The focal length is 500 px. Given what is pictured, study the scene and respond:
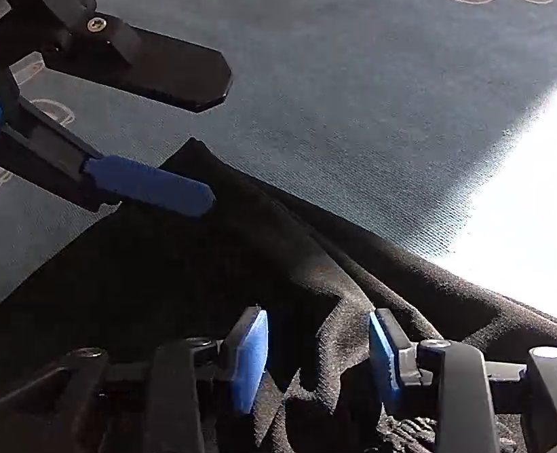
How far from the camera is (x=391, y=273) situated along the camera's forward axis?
0.177 metres

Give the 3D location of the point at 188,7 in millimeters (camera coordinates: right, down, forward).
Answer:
(-81, -188, 407)

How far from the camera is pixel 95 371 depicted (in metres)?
0.086

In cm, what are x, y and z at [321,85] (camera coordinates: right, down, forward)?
(2.6, -8.7, 30.4)

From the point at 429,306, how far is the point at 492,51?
23.5 cm

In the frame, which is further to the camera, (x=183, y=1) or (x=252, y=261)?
(x=183, y=1)

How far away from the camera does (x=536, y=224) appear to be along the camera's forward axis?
0.216 metres

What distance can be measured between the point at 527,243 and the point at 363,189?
8.2cm

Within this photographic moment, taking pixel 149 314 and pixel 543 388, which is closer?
pixel 543 388

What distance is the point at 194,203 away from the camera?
0.197 meters

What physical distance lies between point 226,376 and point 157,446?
0.105 feet

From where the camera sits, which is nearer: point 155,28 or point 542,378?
point 542,378

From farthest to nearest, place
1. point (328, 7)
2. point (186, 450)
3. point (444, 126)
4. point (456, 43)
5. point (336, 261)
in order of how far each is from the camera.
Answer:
point (328, 7) > point (456, 43) > point (444, 126) > point (336, 261) > point (186, 450)

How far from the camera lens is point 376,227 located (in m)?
0.225

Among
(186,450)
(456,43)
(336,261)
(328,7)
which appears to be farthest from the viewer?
(328,7)

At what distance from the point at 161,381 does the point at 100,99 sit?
286mm

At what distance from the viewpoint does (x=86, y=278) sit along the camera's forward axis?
20.1 cm

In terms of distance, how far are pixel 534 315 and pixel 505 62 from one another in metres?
0.216

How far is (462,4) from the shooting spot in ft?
1.213

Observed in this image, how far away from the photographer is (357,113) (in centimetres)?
28.2

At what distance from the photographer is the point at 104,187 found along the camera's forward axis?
200mm

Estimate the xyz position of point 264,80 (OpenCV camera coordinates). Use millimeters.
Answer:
(-9, -93, 315)

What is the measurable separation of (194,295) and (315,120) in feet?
0.452
